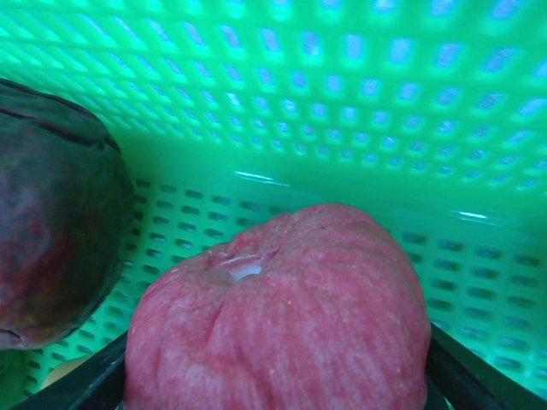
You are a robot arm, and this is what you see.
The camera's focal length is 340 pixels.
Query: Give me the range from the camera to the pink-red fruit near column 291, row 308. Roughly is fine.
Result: approx. 6 centimeters
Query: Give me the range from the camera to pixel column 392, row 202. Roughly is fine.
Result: approx. 11 centimeters
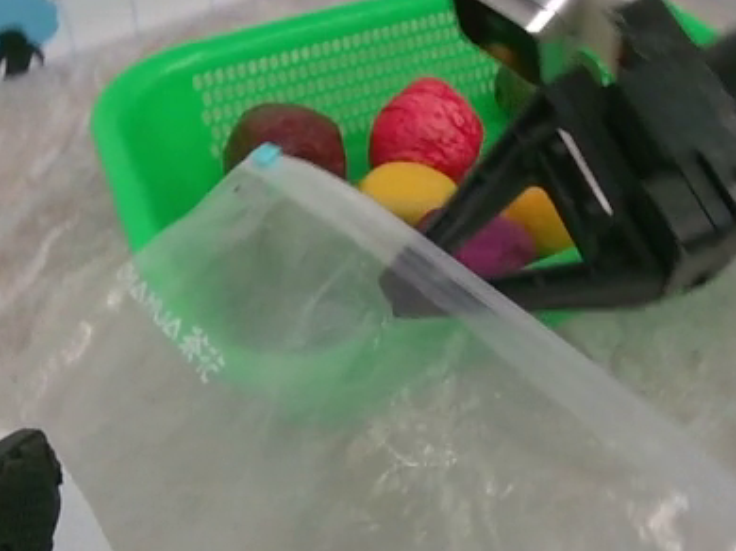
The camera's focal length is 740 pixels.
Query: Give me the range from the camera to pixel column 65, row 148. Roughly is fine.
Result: approx. 55 centimeters
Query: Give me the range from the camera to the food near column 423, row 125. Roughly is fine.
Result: approx. 44 centimeters
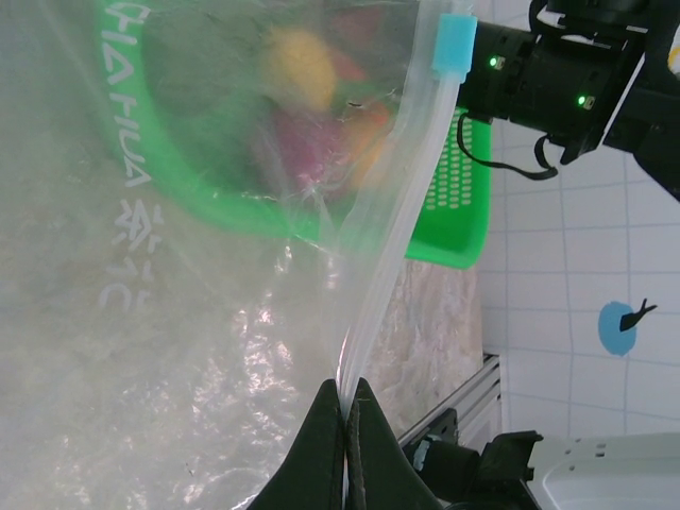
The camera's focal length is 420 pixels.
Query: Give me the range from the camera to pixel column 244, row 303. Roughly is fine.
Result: approx. 30 centimeters
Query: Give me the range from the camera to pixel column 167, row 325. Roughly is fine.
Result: approx. 25 centimeters
